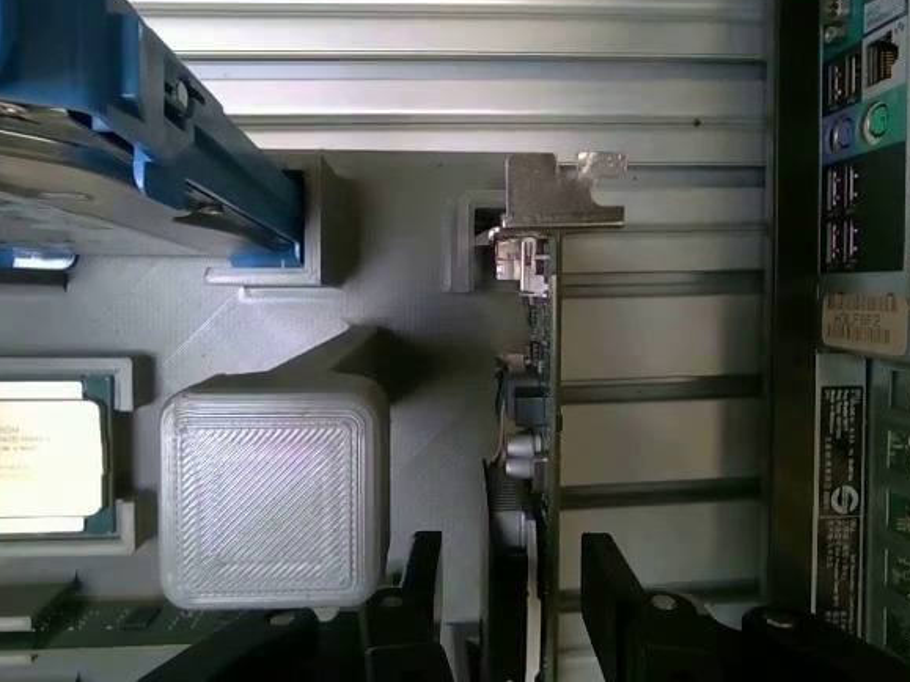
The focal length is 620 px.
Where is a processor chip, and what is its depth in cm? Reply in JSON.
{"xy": [33, 454], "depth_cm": 19.4}
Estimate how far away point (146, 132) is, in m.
0.077
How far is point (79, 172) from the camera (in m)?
0.085
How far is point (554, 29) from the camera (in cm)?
22.5
